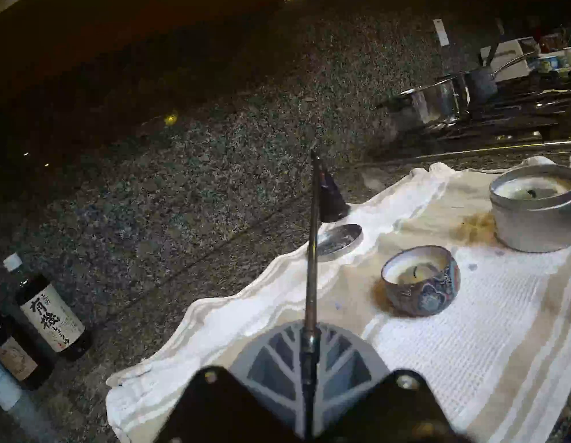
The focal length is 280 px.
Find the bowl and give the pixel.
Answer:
[420, 278]

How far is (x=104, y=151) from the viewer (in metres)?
0.52

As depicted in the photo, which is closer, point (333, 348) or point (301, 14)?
point (333, 348)

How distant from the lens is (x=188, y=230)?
607mm

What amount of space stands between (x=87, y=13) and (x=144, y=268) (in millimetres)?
460

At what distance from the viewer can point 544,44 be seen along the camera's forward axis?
1140mm

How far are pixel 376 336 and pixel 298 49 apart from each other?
741 millimetres

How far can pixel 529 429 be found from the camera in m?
0.10

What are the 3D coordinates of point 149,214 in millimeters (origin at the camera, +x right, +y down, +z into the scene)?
(-277, -17, 568)

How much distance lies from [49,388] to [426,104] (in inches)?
36.42

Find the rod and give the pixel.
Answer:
(310,271)

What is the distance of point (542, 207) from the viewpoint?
0.18m

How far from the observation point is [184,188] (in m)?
0.60

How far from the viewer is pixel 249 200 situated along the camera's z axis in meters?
0.67

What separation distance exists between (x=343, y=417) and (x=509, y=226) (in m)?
0.24

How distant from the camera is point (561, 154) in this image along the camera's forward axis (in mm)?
334

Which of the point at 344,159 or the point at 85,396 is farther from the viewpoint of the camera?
the point at 344,159

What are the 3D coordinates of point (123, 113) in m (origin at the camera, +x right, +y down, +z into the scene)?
(-0.316, -0.212, 0.534)

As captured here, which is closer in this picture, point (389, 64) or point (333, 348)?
point (333, 348)
